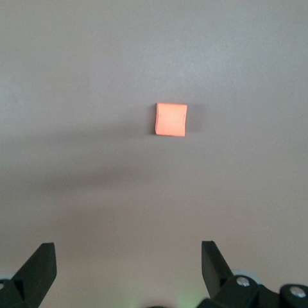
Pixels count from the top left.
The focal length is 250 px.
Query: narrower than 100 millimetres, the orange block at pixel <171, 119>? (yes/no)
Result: Yes
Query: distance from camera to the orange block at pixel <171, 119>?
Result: 520 millimetres
